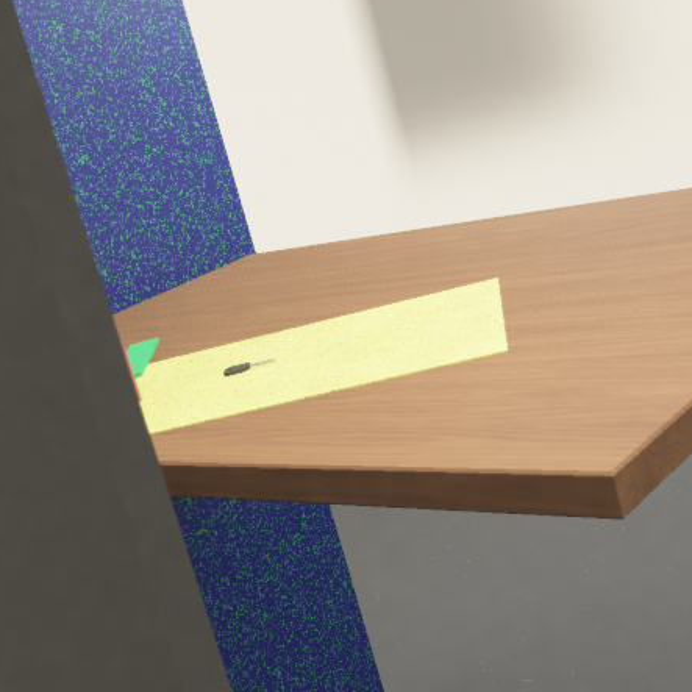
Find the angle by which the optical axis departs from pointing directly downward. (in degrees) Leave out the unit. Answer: 77
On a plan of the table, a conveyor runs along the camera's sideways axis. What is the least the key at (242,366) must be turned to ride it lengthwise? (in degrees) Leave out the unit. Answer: 3
